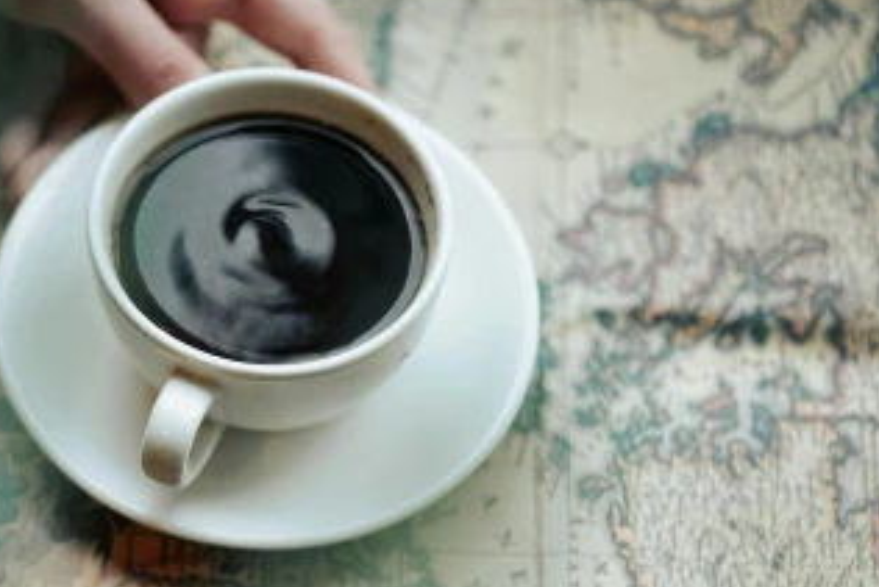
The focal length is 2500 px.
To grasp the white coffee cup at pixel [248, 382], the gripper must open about 8.9 cm.
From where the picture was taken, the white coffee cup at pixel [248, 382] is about 62.0 cm away.
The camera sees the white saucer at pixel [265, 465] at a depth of 65.8 cm.
